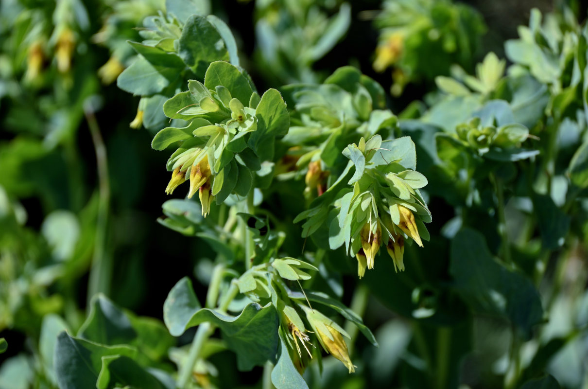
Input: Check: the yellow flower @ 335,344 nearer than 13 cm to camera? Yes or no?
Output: No.
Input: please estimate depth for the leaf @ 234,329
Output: That's 29.7 cm.
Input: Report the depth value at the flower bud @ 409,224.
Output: It's roughly 26.7 cm from the lens.
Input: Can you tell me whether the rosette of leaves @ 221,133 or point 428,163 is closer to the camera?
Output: The rosette of leaves @ 221,133 sits closer.
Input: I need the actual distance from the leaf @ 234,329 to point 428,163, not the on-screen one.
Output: The distance is about 10.6 cm.
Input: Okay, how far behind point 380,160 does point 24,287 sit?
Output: Estimated 13.9 cm.
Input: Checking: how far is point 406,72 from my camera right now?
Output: Depth: 43.2 cm.
